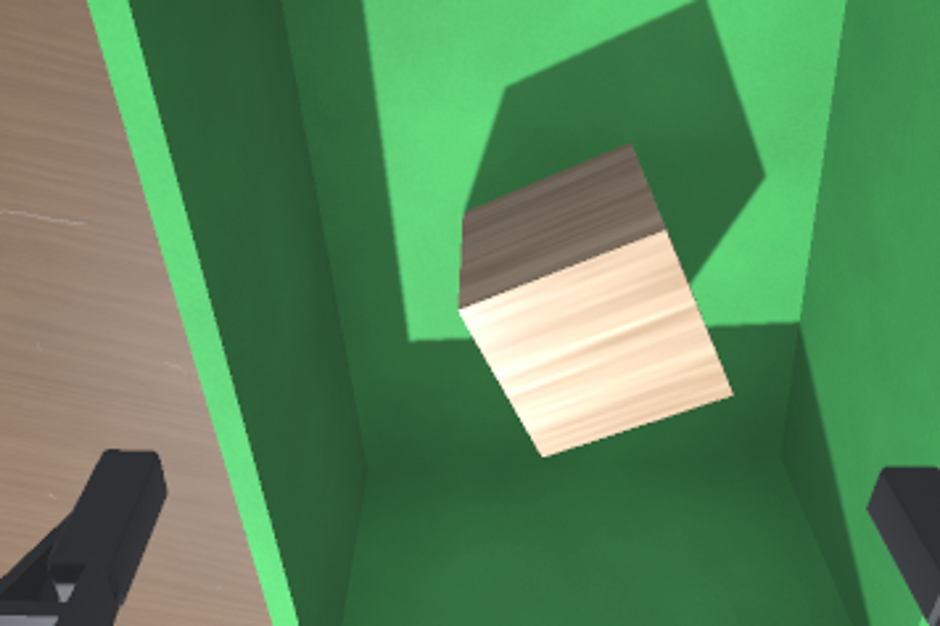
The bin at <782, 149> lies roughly 13.8 centimetres from the fingertips.
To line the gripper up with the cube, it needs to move 2.0 centimetres to the right.
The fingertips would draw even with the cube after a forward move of 7.2 centimetres.
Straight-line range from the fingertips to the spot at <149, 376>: 18.2 centimetres.
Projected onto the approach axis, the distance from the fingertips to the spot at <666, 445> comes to 11.6 centimetres.
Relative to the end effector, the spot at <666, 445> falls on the right.
